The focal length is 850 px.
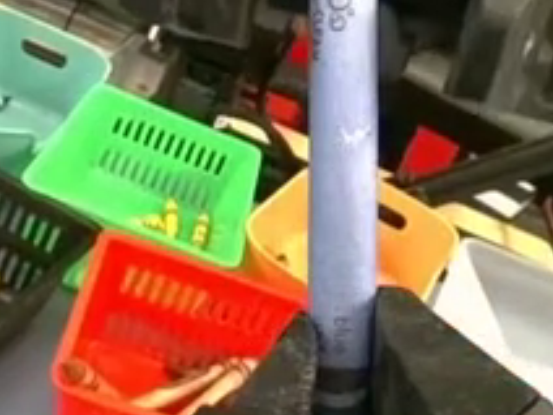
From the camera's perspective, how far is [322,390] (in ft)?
0.304

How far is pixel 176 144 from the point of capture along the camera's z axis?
54.0 centimetres

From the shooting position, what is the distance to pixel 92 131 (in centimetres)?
52.0

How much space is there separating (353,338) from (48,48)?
50.2cm

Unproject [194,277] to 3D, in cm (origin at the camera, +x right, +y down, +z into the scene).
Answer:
(-3.9, 3.2, 39.4)

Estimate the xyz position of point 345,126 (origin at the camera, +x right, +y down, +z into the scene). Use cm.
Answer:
(0.8, -0.9, 9.9)

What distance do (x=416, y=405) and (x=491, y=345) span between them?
380mm

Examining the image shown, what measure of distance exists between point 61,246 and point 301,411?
0.340 metres

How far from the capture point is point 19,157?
0.434 meters

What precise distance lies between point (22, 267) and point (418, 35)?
27.5 cm

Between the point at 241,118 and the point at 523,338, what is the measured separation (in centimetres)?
24.9

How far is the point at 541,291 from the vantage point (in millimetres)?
549

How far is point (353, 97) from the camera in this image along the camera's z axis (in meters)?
0.099

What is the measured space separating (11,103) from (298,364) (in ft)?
1.697

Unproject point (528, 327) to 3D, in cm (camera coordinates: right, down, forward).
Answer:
(16.2, 7.7, 55.8)

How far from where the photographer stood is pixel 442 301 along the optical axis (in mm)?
515

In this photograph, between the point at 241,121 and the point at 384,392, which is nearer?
the point at 384,392

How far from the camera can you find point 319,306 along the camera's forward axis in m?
0.096

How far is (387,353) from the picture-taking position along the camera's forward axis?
8.5 cm
